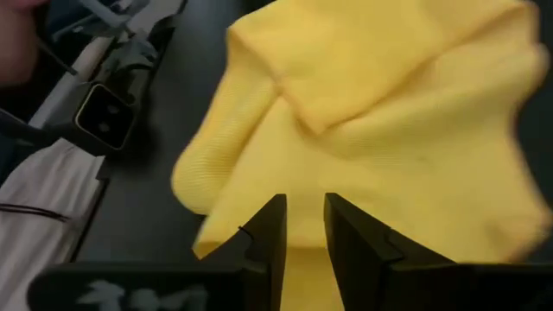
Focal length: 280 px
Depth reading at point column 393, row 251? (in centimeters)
6.2
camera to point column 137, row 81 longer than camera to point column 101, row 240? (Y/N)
Y.
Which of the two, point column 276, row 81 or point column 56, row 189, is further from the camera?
point column 56, row 189
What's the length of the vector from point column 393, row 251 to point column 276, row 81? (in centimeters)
13.5
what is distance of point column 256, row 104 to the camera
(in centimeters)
17.4
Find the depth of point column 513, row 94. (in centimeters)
14.7
